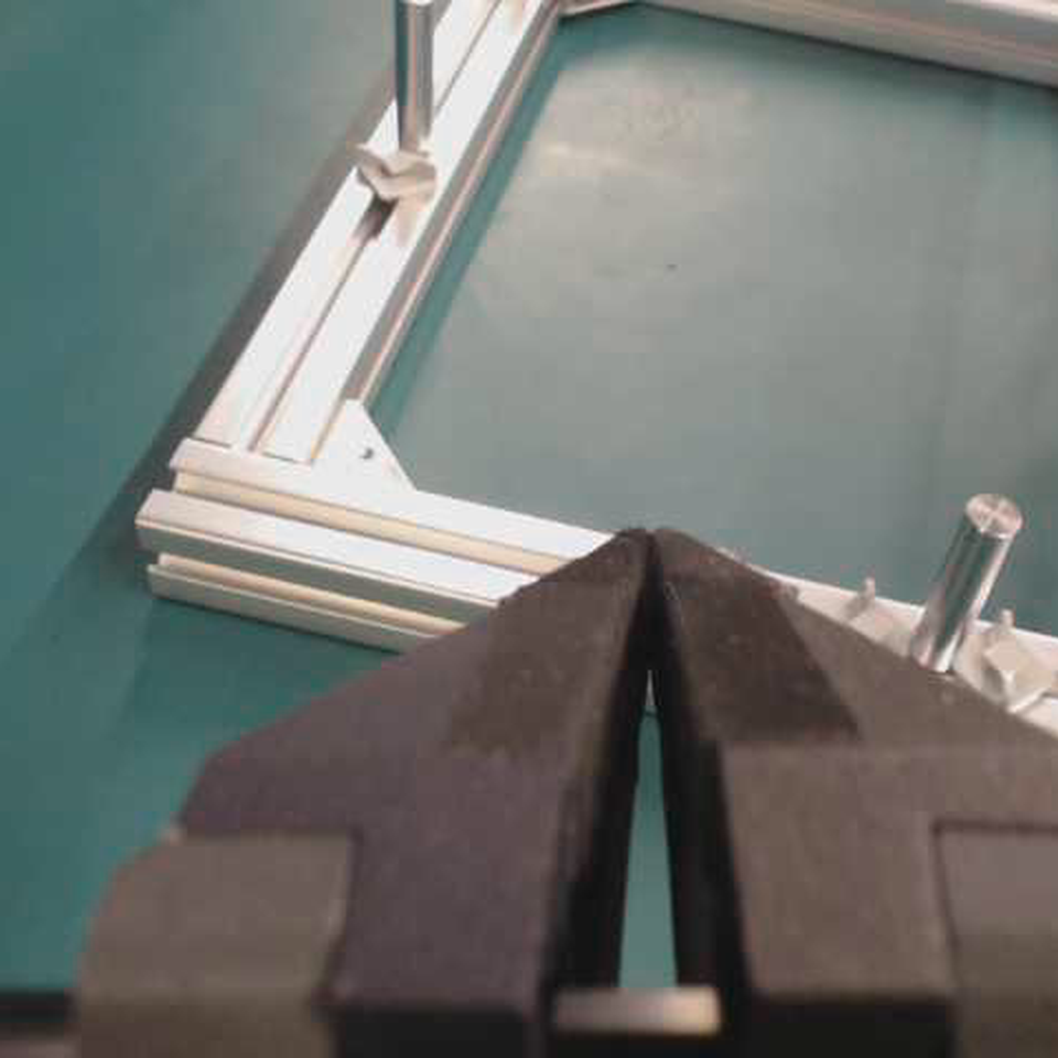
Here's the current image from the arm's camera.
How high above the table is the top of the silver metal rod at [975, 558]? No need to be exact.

It reaches 80 millimeters.

